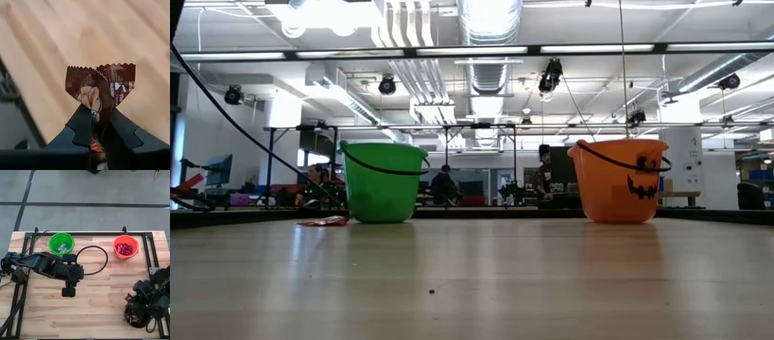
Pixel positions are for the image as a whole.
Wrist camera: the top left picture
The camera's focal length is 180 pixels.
Input: Not the pixel distance, the real one: how far is point <113, 91> from the dark brown candy at <100, 86>? Give it in m. Digits only.
Output: 0.007
Input: how far is it point <1, 123> to point <97, 74>
Give it in m. Digits only.
Output: 1.572
Input: which is nearer, point <113, 91> or point <49, 13>
Output: point <113, 91>
Input: Point <145, 129> is how far from point <47, 49>? Give it in m. Digits only.
Output: 0.276
Input: Which of these two is further from the camera: point <1, 123>, the dark brown candy at <100, 86>?
Output: point <1, 123>
Input: Would you say point <47, 49> or point <145, 129> is farther from the camera?
Output: point <47, 49>
